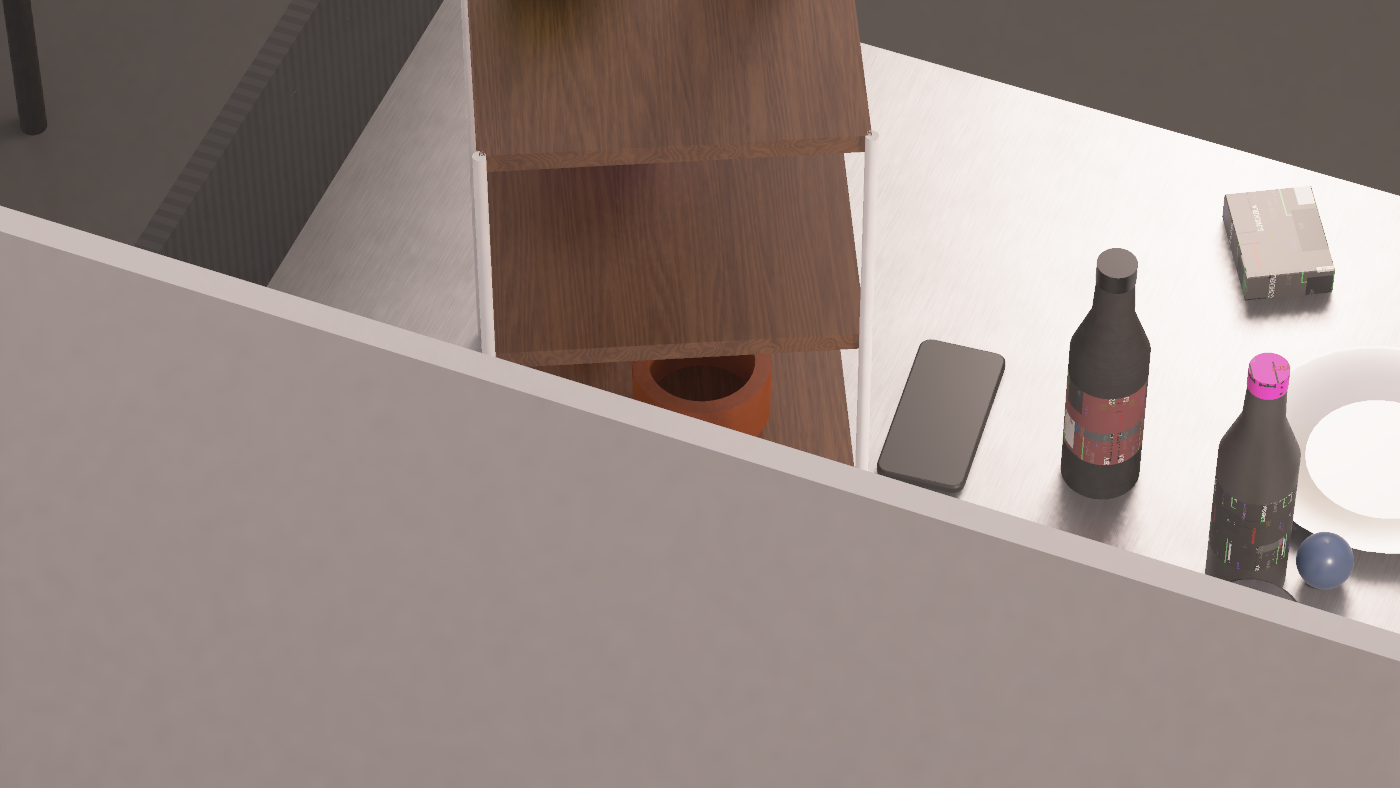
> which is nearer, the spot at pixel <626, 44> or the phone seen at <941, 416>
the spot at pixel <626, 44>
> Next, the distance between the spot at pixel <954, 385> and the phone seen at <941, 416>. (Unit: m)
0.03 meters
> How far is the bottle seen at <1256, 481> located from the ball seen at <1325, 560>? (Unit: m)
0.12 meters
